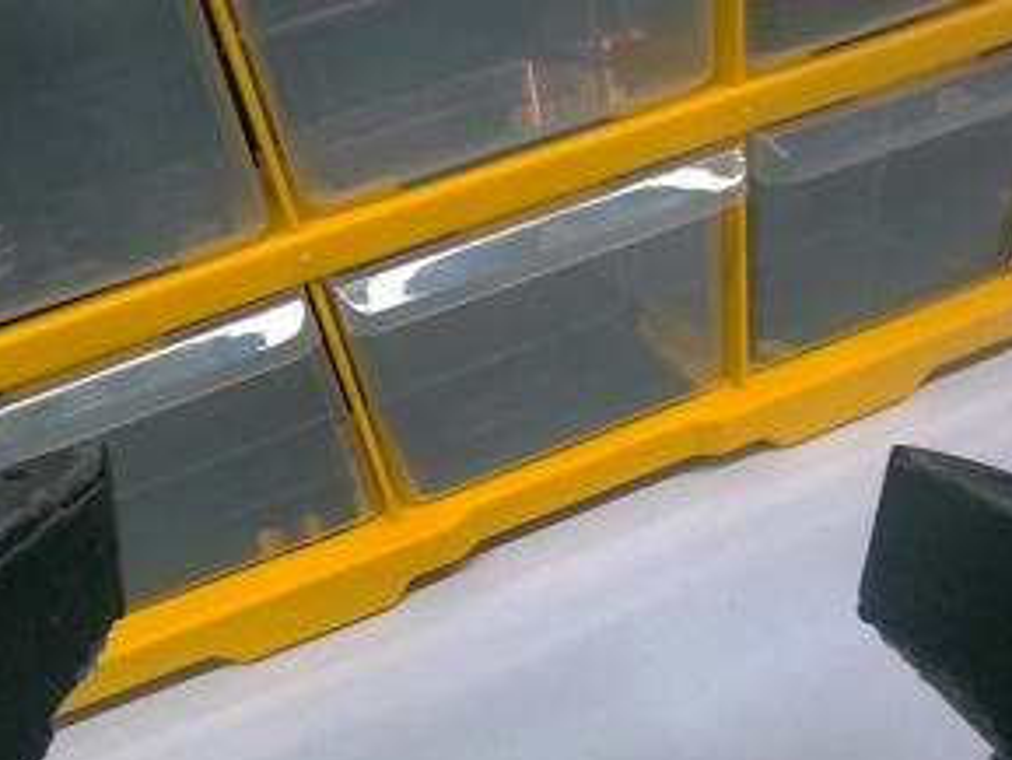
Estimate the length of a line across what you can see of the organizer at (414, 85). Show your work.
True size ≈ 9.7 cm
Edges: (267, 103), (646, 103)
Size in the image = 646 − 267 = 379 px
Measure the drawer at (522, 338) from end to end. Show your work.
True size ≈ 11.2 cm
Edges: (368, 392), (720, 271)
Size in the image = √((720 − 368)² + (392 − 271)²) = 372 px
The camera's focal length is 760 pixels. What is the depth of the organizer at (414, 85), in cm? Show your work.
Distance from the camera = focal length × true size / size in the image = 760 × 9.7 / 379 = 19.5 cm
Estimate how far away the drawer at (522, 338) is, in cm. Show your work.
Distance from the camera = focal length × true size / size in the image = 760 × 11.2 / 372 = 22.9 cm
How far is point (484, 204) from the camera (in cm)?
19.1
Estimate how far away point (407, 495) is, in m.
0.237
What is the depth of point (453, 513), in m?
0.235
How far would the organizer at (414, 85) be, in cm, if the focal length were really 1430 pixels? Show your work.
Distance from the camera = focal length × true size / size in the image = 1430 × 9.7 / 379 = 36.6 cm
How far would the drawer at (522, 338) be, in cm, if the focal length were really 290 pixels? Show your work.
Distance from the camera = focal length × true size / size in the image = 290 × 11.2 / 372 = 8.7 cm
